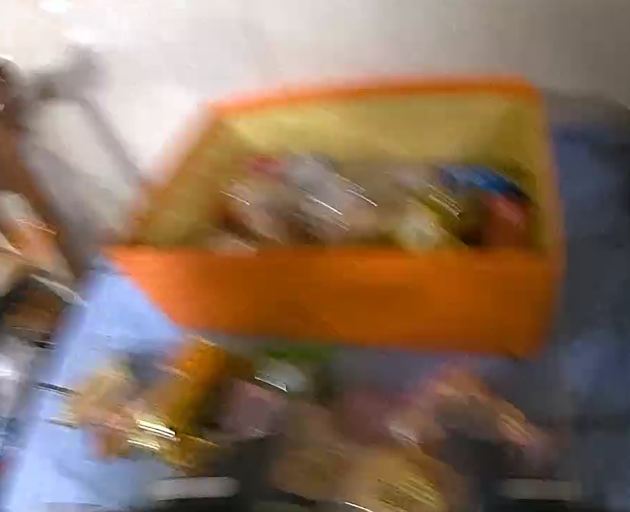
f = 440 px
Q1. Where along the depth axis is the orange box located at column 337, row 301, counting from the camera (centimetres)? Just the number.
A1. 28.8

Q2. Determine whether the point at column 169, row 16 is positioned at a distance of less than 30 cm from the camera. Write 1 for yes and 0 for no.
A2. 0

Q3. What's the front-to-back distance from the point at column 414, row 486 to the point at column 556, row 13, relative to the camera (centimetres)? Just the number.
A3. 8.4

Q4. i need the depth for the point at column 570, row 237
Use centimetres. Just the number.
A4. 33.5

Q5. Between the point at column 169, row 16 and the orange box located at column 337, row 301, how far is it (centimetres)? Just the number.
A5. 36.9

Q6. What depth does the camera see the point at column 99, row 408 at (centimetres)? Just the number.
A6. 32.4

